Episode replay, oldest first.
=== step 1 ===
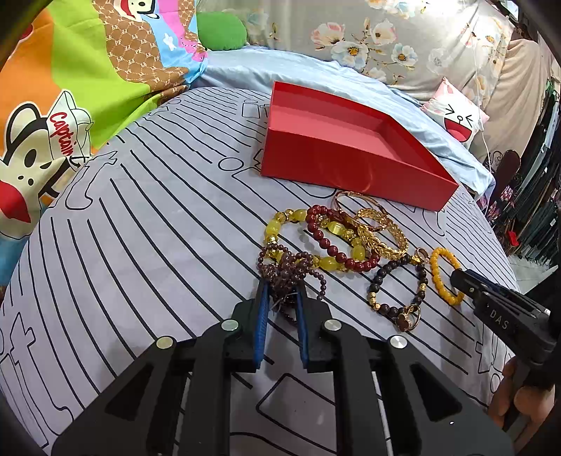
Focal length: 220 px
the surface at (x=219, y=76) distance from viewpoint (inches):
17.3
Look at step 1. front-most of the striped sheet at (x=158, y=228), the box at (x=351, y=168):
striped sheet
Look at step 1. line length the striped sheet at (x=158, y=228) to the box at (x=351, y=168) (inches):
6.8
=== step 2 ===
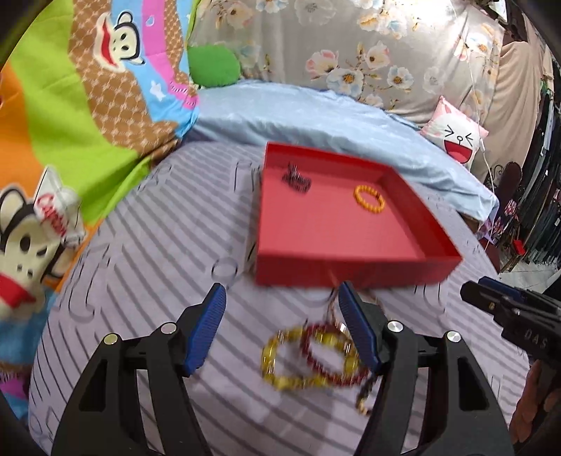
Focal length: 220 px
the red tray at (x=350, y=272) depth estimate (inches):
7.0
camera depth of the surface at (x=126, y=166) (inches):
11.0
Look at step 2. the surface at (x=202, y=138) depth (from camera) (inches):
19.2
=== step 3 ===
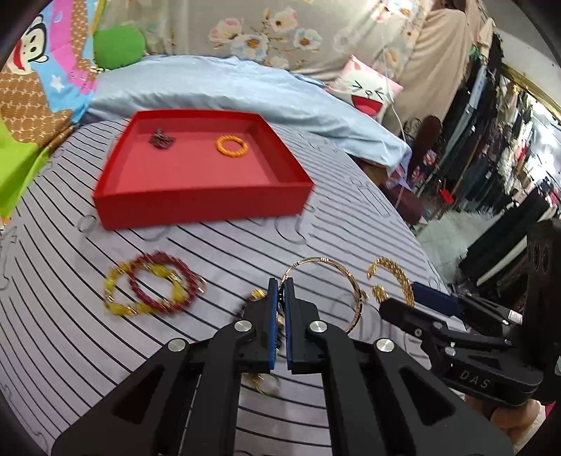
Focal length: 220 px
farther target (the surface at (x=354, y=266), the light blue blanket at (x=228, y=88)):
light blue blanket at (x=228, y=88)
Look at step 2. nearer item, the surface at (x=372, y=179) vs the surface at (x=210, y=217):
surface at (x=210, y=217)
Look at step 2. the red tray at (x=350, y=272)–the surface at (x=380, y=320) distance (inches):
4.0
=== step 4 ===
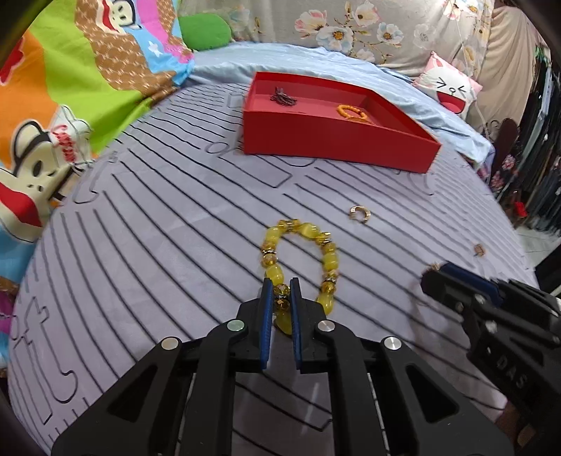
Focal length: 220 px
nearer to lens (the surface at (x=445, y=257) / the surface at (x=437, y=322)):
surface at (x=437, y=322)
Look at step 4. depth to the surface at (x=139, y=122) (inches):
10.4
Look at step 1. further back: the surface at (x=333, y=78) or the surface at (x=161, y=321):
surface at (x=333, y=78)
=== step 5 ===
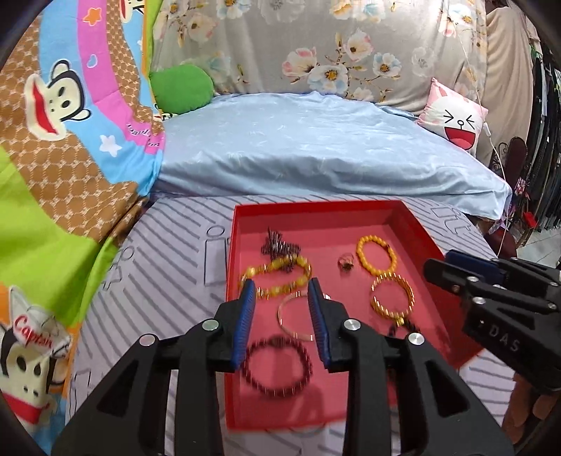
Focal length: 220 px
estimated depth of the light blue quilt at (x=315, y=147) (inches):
17.9
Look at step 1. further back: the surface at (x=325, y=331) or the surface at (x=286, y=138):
surface at (x=286, y=138)
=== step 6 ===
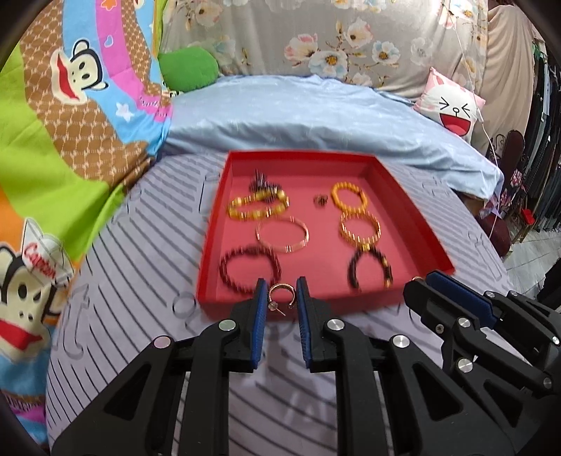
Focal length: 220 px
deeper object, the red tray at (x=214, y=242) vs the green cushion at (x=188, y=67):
green cushion
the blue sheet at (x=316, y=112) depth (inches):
21.0
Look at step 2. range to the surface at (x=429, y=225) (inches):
10.0
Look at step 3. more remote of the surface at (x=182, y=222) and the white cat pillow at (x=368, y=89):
white cat pillow at (x=368, y=89)
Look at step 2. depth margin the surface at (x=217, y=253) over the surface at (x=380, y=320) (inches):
5.4
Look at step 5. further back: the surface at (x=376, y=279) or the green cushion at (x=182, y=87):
green cushion at (x=182, y=87)
